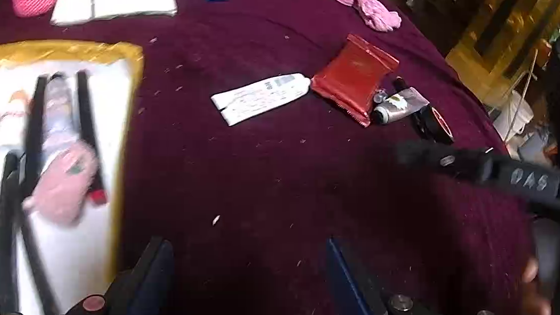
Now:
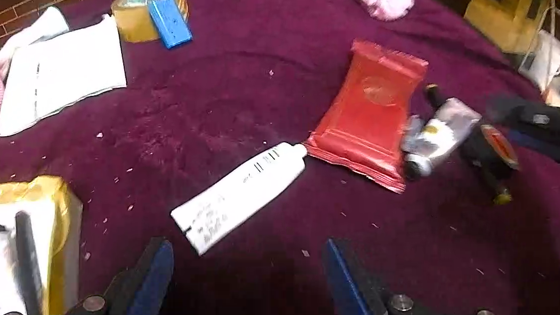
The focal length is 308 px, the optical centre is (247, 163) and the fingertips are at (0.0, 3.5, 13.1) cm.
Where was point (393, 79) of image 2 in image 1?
[373, 63]
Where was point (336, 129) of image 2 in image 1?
[330, 79]
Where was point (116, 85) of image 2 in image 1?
[166, 12]
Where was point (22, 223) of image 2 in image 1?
[84, 79]
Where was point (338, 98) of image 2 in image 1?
[333, 62]
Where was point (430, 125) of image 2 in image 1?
[394, 96]
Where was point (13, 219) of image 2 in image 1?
[74, 75]
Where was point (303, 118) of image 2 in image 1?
[308, 68]
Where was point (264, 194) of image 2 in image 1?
[280, 99]
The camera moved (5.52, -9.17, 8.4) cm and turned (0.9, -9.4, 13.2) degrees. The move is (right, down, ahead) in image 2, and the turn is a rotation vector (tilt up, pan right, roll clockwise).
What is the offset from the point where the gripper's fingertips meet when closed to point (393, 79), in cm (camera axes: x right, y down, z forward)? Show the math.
In image 1: (373, 63)
Lens distortion: too large to triangulate
Depth ≈ 26.7 cm
Right of the camera ≈ 14.2 cm
Down from the camera ≈ -8.1 cm
From the fingertips = (right, down, depth) - fingertips = (14.2, -8.1, 26.7) - (0.0, 3.5, 13.1) = (14.2, -11.6, 13.6) cm
Between the fingers? no
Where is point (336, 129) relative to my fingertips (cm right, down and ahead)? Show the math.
In image 1: (330, 79)
Lens distortion: too large to triangulate
Depth ≈ 23.3 cm
Right of the camera ≈ 7.0 cm
Down from the camera ≈ -2.7 cm
From the fingertips = (right, down, depth) - fingertips = (7.0, -2.7, 23.3) - (0.0, 3.5, 13.1) = (7.0, -6.2, 10.2) cm
Between the fingers? no
